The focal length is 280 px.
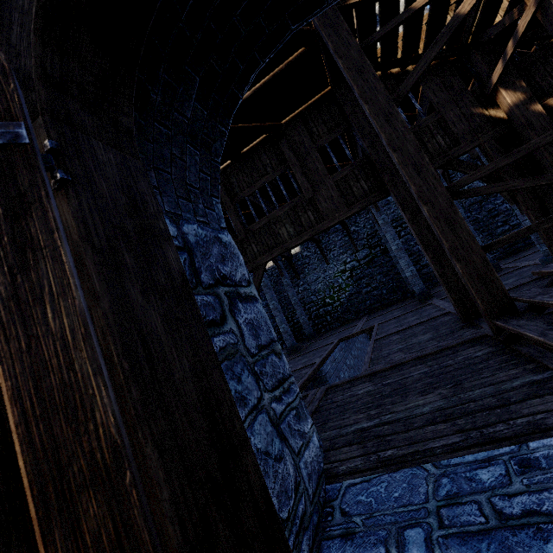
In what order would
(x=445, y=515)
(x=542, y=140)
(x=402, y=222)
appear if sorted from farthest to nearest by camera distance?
(x=402, y=222) > (x=542, y=140) > (x=445, y=515)

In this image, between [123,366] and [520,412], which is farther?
[520,412]

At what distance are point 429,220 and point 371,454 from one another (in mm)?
3078

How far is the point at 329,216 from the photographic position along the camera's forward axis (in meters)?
6.45

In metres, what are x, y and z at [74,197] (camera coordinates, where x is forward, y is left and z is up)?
(0.75, 0.54, 0.21)

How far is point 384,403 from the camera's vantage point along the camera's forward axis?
11.0 feet

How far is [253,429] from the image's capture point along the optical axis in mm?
1681

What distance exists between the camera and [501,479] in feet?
5.19

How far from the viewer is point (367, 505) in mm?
1837

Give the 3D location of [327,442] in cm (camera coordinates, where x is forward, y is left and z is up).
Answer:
(301, -56, -181)

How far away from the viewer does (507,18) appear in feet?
13.8

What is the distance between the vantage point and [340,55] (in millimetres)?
4336

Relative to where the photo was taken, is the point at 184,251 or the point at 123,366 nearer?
the point at 123,366

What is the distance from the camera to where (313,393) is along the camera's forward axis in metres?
5.01

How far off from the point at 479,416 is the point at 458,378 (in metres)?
0.92

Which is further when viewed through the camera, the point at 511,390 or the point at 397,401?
the point at 397,401

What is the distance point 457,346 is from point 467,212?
47.4 ft

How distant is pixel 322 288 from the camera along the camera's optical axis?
1847 centimetres

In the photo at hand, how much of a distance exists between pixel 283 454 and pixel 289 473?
0.36 ft

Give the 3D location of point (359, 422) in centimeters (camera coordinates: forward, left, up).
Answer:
(318, -95, -167)

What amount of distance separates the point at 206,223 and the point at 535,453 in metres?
2.72

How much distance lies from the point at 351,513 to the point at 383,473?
1.36 feet

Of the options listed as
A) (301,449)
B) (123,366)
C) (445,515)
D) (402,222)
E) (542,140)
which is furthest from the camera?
(402,222)
